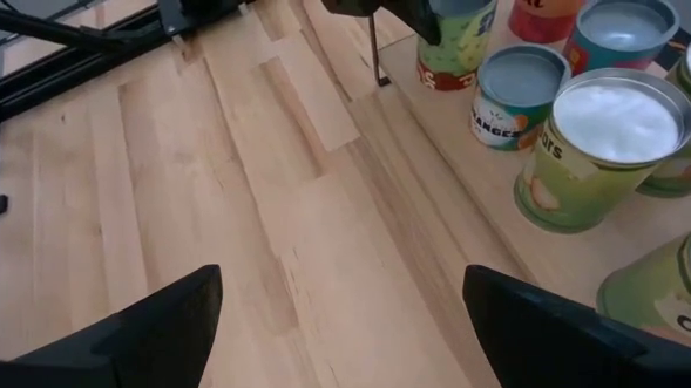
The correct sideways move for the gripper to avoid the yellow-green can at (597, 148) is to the left.
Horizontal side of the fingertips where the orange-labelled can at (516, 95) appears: right
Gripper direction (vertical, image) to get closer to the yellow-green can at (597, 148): up.
